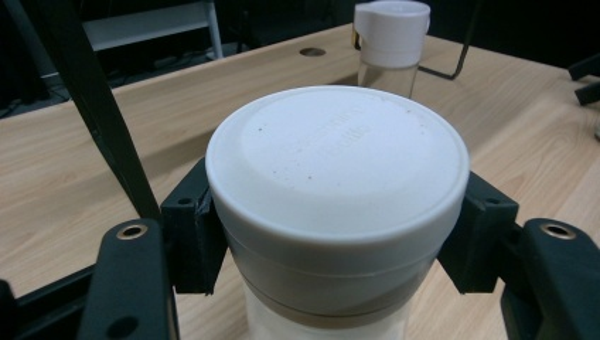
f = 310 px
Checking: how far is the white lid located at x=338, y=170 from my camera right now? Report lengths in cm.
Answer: 7.1 centimetres
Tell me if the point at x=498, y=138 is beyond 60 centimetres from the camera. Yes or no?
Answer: no
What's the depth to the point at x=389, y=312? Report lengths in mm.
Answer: 77 millimetres
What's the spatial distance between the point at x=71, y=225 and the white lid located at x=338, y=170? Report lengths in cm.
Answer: 31.0 centimetres
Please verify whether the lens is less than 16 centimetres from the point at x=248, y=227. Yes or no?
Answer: yes
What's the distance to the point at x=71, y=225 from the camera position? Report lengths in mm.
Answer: 282 millimetres
